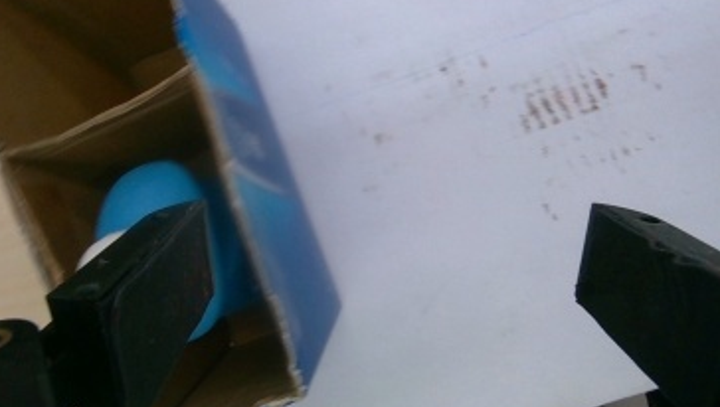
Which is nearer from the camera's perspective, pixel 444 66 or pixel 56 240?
pixel 56 240

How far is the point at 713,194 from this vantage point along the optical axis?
1.116ft

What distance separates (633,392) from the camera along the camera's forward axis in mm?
345

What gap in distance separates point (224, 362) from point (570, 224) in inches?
11.09

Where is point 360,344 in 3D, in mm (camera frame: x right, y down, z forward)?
(1, 113, 348)

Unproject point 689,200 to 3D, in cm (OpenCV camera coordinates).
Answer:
(25.9, -0.3, 34.1)

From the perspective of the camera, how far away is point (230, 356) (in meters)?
0.313

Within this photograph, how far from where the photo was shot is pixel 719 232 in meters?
0.341

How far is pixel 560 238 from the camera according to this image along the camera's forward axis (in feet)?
1.127

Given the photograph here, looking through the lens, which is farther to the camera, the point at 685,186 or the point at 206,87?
the point at 685,186

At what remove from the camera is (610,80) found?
341 mm

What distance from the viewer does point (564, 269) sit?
344mm

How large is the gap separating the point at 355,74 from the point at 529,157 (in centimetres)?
15.4

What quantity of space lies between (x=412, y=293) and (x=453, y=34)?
21.1cm

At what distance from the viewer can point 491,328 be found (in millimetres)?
346

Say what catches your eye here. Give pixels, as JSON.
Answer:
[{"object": "blue ball", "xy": [153, 200]}]

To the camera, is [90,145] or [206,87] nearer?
[206,87]

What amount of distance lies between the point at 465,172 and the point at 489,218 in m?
0.041
